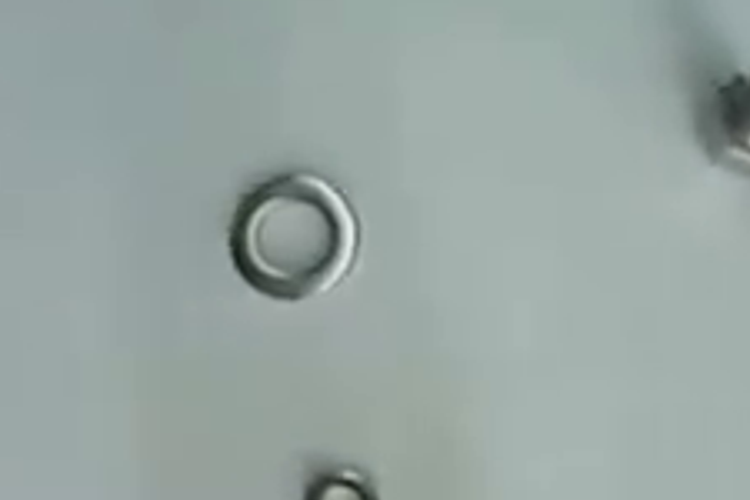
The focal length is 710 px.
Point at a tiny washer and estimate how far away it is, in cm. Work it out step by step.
Pixel: (281, 281)
Edge pixels: (231, 236), (358, 236)
Size in pixels = 358 - 231 = 127 px
Actual size ≈ 3.5 cm
Distance from the camera = focal length · actual size / size in pixels = 710 · 3.5 / 127 = 19.6 cm
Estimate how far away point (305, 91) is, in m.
0.207
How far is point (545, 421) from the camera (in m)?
0.178
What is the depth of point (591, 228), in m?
0.193
